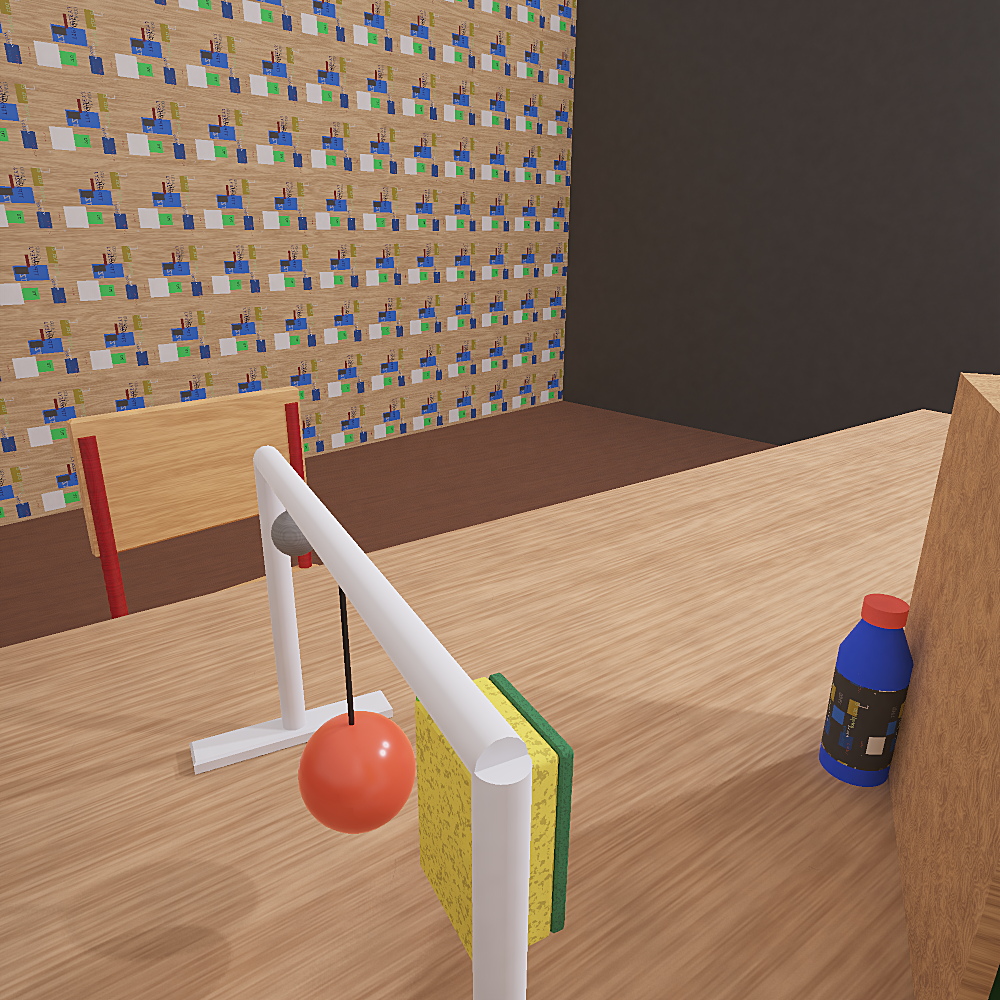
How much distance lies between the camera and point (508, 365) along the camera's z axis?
4872 millimetres

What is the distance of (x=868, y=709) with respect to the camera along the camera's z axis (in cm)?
54.4

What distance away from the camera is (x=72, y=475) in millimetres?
3173

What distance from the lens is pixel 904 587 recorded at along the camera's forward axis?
0.885 meters

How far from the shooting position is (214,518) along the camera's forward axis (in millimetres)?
1436

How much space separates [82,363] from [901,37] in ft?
12.777

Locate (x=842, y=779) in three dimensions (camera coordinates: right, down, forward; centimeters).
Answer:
(26.4, 21.5, 57.1)

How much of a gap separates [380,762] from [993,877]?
289 mm

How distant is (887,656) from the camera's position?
532 millimetres

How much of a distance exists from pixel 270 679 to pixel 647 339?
171.26 inches

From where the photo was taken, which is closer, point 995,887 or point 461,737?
point 461,737

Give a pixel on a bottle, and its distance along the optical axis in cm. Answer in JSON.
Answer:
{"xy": [868, 694], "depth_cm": 54.1}

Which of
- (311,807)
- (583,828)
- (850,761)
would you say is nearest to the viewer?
(311,807)

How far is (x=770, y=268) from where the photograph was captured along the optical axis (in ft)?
13.297

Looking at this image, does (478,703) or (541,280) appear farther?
(541,280)

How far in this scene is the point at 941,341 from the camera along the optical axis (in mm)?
3551

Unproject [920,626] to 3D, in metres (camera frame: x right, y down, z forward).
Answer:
(0.306, 0.092, 0.541)

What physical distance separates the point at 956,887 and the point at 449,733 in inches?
11.47
